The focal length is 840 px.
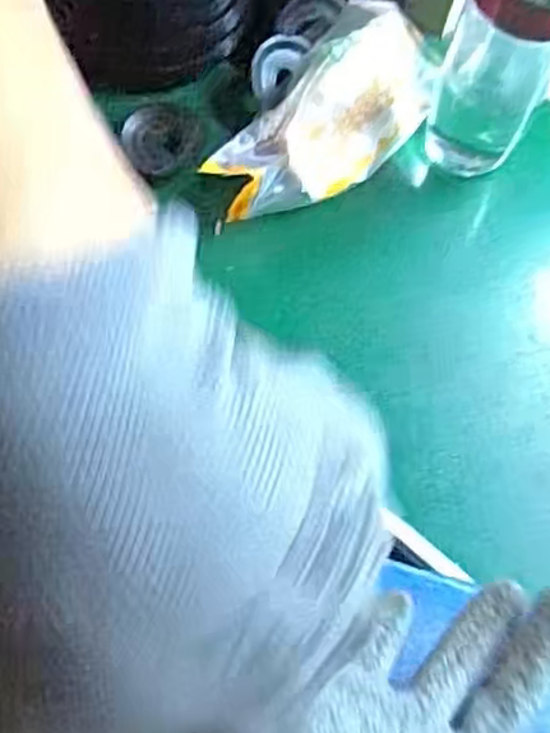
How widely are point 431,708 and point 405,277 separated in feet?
1.141

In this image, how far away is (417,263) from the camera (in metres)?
0.585

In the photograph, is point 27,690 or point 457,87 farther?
point 457,87

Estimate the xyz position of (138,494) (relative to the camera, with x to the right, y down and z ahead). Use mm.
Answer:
(-24, 23, 148)

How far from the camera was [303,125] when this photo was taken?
55.8cm

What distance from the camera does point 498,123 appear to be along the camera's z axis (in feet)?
1.924

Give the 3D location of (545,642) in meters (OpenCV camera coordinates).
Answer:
(0.094, 0.097, 0.300)

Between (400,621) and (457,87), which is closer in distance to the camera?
(400,621)

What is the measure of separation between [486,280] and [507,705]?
1.156ft

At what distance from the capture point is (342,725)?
0.837ft

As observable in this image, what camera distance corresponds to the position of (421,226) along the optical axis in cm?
59.5

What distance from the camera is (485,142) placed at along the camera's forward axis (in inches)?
23.78

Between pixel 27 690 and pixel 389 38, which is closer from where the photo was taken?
pixel 27 690

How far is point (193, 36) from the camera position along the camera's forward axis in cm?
59.9

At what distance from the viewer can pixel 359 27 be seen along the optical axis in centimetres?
59.4

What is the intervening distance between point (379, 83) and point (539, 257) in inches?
6.49

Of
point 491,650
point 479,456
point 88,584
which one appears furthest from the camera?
point 479,456

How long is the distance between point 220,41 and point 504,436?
13.56 inches

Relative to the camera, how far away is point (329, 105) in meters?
0.569

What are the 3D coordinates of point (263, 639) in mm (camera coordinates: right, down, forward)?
(-2, 52, 160)

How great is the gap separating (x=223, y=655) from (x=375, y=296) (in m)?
0.429

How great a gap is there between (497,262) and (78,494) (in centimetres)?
49.4

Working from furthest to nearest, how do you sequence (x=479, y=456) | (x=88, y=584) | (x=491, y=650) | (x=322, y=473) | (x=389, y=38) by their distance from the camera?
(x=389, y=38), (x=479, y=456), (x=491, y=650), (x=322, y=473), (x=88, y=584)
